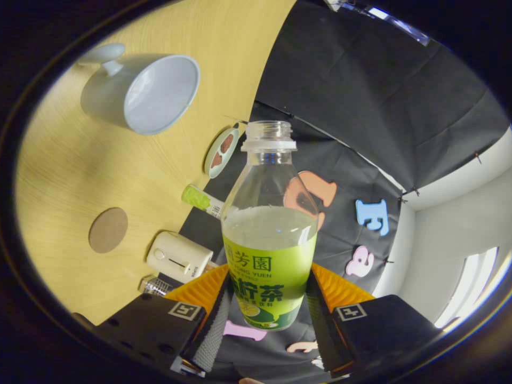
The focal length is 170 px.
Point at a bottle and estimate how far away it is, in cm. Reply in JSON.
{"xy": [268, 214], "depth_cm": 9.2}
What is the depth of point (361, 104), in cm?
69.1
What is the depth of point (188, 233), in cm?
66.5
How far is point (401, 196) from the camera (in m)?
1.14
